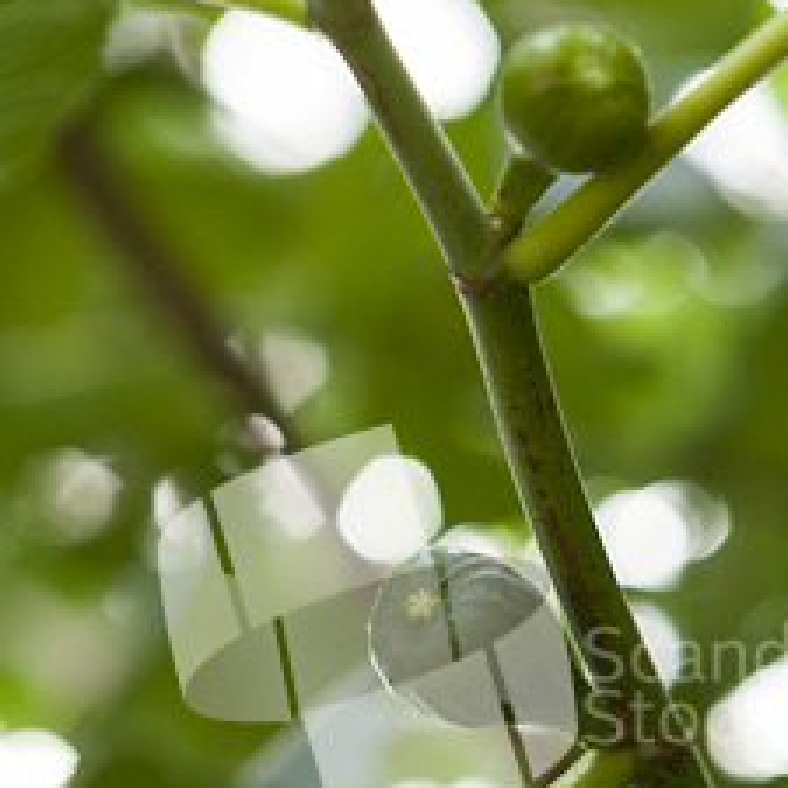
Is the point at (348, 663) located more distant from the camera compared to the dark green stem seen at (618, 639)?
yes
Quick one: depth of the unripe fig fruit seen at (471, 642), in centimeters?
roughly 39.8 centimeters
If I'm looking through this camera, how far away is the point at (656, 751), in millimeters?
roughly 401 millimeters
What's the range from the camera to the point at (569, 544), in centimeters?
roughly 38.1 centimeters
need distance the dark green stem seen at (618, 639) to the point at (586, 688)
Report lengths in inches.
roughly 0.5 inches
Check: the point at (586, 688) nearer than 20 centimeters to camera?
no
